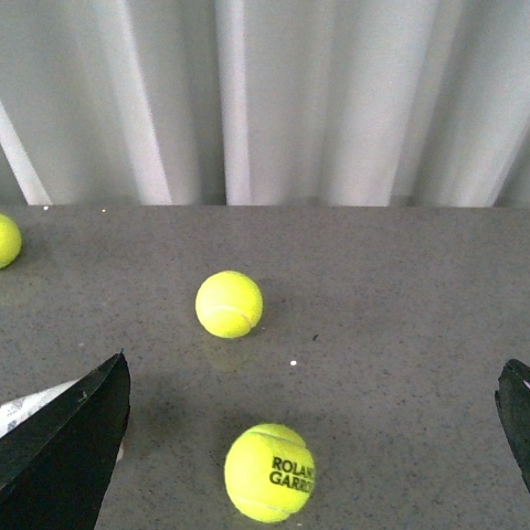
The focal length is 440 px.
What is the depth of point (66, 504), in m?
0.076
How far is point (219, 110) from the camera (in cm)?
55.1
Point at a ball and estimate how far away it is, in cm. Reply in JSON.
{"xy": [268, 468], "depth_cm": 30.4}
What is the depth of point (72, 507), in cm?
7.8
